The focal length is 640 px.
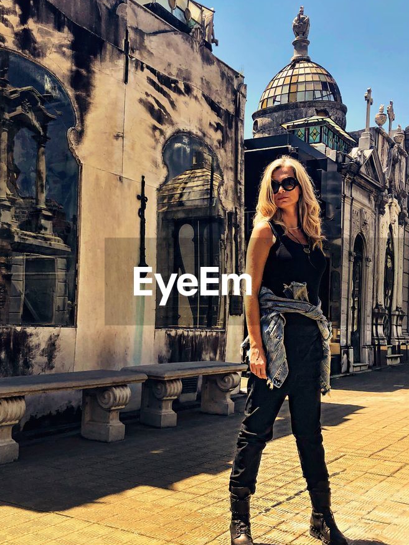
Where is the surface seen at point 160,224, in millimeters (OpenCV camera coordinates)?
(-645, -703, 9415)

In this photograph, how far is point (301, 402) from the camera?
3.72 metres

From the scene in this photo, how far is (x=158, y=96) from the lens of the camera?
31.3 feet

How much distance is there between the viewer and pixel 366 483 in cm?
540

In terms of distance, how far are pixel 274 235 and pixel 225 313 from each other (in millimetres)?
7529

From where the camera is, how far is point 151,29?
9398mm

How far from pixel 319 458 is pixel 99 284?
4.98 meters

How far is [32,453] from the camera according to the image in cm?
628

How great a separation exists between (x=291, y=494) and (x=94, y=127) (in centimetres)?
528

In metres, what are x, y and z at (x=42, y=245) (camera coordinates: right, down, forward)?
(-1.92, -0.32, 7.50)

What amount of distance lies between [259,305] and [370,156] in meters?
16.6

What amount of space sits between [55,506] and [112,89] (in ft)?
19.0

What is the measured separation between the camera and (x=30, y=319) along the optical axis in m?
7.25

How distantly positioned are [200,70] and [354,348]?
36.4ft

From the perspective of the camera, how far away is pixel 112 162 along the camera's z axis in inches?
335

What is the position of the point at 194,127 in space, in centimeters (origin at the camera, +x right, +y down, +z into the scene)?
(-16, -237, 1045)

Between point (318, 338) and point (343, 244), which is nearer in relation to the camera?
point (318, 338)

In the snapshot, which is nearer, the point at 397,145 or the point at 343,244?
the point at 343,244

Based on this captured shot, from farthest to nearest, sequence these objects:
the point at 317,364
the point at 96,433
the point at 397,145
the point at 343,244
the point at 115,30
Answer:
the point at 397,145, the point at 343,244, the point at 115,30, the point at 96,433, the point at 317,364

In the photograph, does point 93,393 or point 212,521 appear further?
point 93,393

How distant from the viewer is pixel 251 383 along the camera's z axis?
382cm

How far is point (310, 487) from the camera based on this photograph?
3.78m

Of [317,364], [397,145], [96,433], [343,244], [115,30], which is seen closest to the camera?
[317,364]
